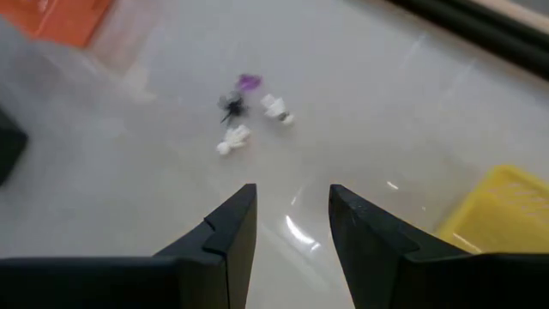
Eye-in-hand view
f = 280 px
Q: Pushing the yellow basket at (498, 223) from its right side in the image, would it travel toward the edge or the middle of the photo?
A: the middle
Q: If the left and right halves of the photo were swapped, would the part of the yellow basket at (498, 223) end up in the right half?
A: no
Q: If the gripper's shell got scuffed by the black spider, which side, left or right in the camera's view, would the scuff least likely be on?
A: right
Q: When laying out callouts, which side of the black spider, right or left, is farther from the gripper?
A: left
